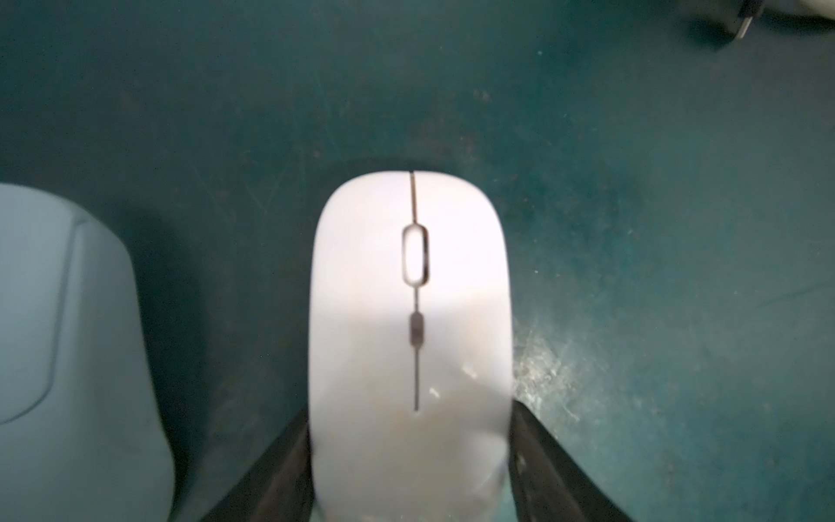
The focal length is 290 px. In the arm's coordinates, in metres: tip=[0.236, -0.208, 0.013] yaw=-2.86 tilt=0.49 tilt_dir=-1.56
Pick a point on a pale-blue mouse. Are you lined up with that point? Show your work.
Pale-blue mouse: at (67, 338)
Going straight down, the gripper lands at: (413, 418)
Error right in the picture ≈ -0.082 m
Error up in the picture ≈ 0.032 m
Picture right, in the arm's axes = (cos(yaw), sin(yaw)) = (cos(-2.86), sin(-2.86)) = (-0.961, -0.278)
Picture up, in the arm's axes = (-sin(yaw), cos(yaw)) = (0.278, -0.961)
Move = error right × picture right + error up × picture up = -0.082 × (-0.961, -0.278) + 0.032 × (0.278, -0.961) = (0.088, -0.008) m
Goal = tip + move = (0.236, -0.208) + (0.088, -0.008) = (0.324, -0.216) m
Distance to move = √(0.088² + (-0.008)²) = 0.088 m
Lined up (within 0.02 m)? 0.088 ≥ 0.02, so no
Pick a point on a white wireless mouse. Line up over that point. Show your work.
White wireless mouse: at (408, 279)
Going straight down, the gripper lands at: (413, 418)
Error right in the picture ≈ -0.004 m
Error up in the picture ≈ 0.044 m
Picture right, in the arm's axes = (cos(yaw), sin(yaw)) = (cos(-2.86), sin(-2.86)) = (-0.961, -0.278)
Picture up, in the arm's axes = (-sin(yaw), cos(yaw)) = (0.278, -0.961)
Move = error right × picture right + error up × picture up = -0.004 × (-0.961, -0.278) + 0.044 × (0.278, -0.961) = (0.016, -0.041) m
Goal = tip + move = (0.236, -0.208) + (0.016, -0.041) = (0.252, -0.249) m
Distance to move = √(0.016² + (-0.041)²) = 0.044 m
Lined up before the move (within 0.02 m)? 0.044 ≥ 0.02, so no
